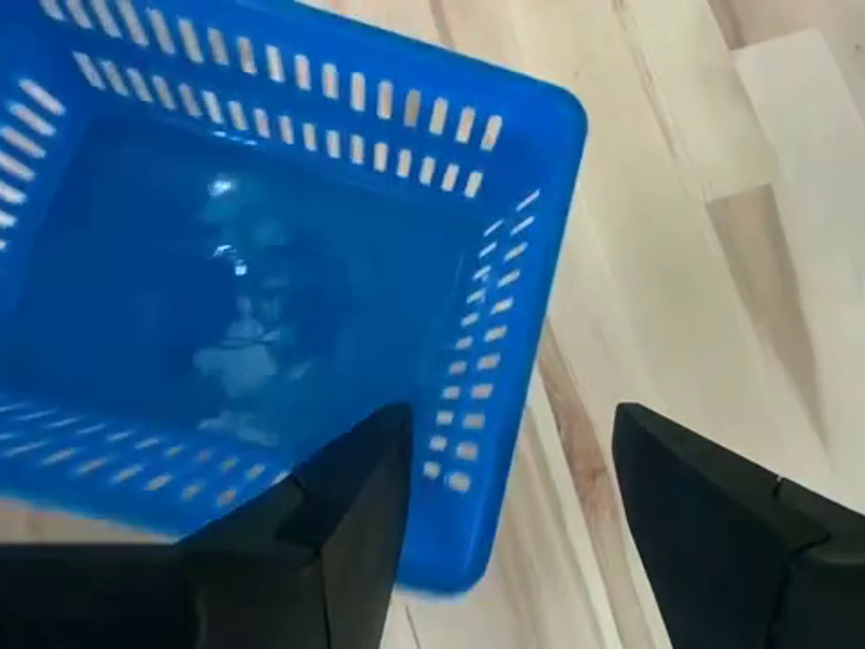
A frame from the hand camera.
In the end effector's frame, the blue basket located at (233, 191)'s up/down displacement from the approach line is 2.5 cm up.
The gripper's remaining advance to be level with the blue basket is 16.3 cm.
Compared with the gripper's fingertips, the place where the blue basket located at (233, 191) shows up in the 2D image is higher.
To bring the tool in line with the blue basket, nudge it left.
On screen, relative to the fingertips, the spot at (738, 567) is lower.
